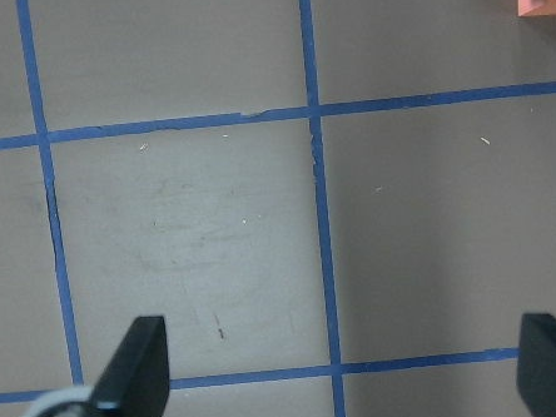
**Question:** Tell me the distance from the camera to the spot at pixel x=506, y=60.
**Answer:** Estimated at 49.3 cm.

**Question:** Distance of the spot at pixel x=441, y=64 from the lens?
**Answer:** 49.7 cm, roughly.

**Question:** How far is the spot at pixel x=395, y=177 from me, looking through this camera?
**Answer:** Roughly 51.5 cm from the viewpoint.

